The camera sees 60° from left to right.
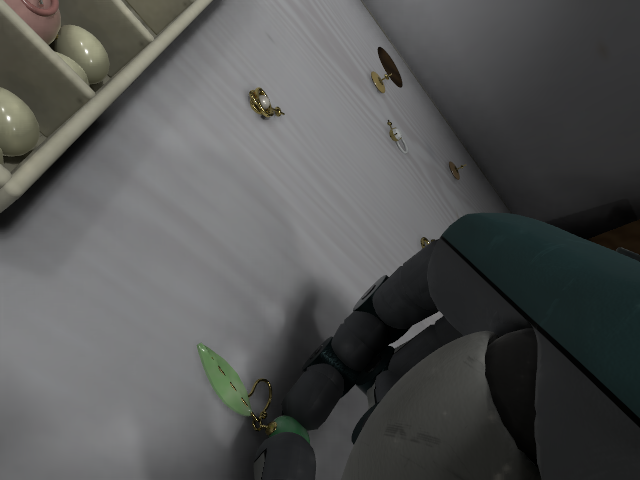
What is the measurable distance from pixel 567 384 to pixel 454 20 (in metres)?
0.411

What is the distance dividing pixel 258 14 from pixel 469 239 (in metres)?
0.191

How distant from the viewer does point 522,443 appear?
0.078m

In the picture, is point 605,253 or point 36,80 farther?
point 36,80

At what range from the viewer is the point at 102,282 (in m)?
0.132

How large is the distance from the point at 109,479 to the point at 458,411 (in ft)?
0.252

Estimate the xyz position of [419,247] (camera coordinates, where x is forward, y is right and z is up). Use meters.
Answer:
(0.312, 0.056, -0.004)

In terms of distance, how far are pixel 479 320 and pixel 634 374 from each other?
0.131 ft

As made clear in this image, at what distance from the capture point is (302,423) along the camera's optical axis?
0.158 meters

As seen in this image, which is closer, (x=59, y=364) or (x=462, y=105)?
(x=59, y=364)

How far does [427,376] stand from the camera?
0.286ft

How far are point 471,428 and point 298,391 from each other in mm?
88

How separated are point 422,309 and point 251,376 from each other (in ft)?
0.175

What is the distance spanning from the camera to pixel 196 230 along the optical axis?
167 millimetres

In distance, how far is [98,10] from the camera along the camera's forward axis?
144 millimetres

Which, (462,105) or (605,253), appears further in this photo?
(462,105)

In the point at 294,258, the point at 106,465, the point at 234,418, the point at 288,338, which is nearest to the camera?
the point at 106,465

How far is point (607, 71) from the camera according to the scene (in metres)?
0.444

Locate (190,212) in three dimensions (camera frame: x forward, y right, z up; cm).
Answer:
(16.8, -4.0, 0.8)

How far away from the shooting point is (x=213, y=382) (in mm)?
147

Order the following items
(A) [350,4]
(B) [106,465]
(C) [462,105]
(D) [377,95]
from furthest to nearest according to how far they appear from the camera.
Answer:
(C) [462,105] → (A) [350,4] → (D) [377,95] → (B) [106,465]

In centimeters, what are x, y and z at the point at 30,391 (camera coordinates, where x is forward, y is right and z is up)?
(10.9, -5.7, -3.0)

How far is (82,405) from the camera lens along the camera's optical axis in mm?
116
